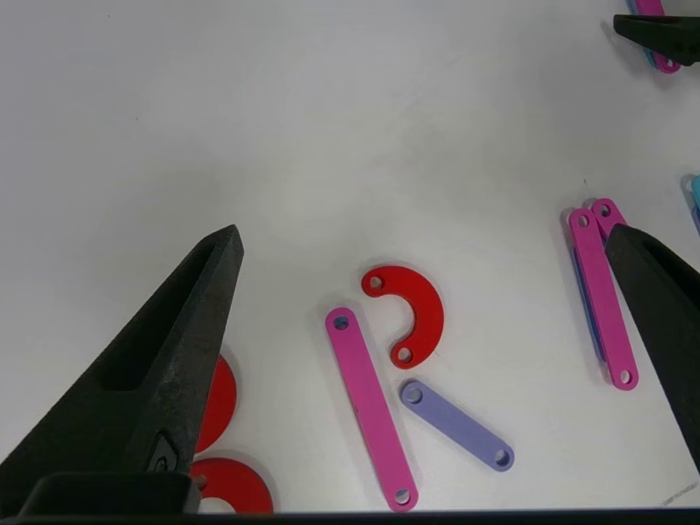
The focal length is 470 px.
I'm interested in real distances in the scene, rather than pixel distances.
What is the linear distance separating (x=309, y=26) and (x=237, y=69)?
0.06 m

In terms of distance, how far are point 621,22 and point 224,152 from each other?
1.017 feet

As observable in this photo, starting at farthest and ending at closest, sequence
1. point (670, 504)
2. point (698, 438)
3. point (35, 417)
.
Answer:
point (670, 504) → point (35, 417) → point (698, 438)

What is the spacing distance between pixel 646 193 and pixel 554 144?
0.08 m

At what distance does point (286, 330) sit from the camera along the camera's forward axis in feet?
1.00

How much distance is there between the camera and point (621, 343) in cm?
31.0

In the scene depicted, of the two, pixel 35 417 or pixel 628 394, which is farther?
pixel 628 394

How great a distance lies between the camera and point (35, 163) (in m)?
0.31

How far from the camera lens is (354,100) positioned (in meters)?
0.33

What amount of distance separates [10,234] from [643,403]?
429 mm

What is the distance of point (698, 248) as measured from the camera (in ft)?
1.10

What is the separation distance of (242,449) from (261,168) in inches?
6.99

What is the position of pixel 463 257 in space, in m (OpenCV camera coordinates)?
(0.079, -0.004, 0.320)

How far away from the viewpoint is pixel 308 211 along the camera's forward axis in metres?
0.32

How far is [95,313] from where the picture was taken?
297mm

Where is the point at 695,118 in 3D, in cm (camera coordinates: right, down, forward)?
(28.0, -11.7, 35.3)

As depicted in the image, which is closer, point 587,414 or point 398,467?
point 398,467

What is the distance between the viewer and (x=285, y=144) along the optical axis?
1.057ft

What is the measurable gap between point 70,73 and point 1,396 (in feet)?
0.67

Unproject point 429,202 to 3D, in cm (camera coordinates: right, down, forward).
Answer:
(5.6, -4.2, 32.4)

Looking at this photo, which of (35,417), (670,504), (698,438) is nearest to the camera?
(698,438)

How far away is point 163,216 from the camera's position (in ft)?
1.01

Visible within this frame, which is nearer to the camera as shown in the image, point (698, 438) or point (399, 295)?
point (698, 438)
